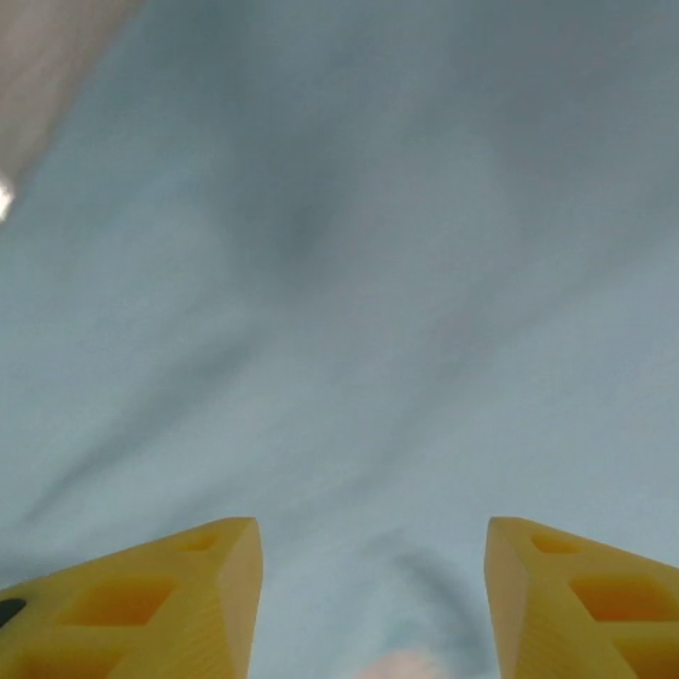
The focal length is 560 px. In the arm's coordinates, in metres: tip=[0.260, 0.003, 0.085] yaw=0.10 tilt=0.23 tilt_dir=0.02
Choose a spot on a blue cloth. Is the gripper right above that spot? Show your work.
Blue cloth: at (365, 276)
Spot straight below the gripper: (313, 350)
Gap right in the picture ~ 0.015 m
Gap up in the picture ~ 0.021 m
Picture right, in the arm's axes = (cos(yaw), sin(yaw)) = (cos(0.10), sin(0.10)) = (0.995, 0.100)
Picture up, in the arm's axes = (-sin(yaw), cos(yaw)) = (-0.100, 0.995)
Move = gap right * picture right + gap up * picture up = 0.015 * (0.995, 0.100) + 0.021 * (-0.100, 0.995) = (0.013, 0.022) m
Goal = tip + move = (0.260, 0.003) + (0.013, 0.022) = (0.273, 0.025) m
Distance to move = sqrt(0.013**2 + 0.022**2) = 0.026 m
Lined up (within 0.02 m)? 0.026 >= 0.02, so no
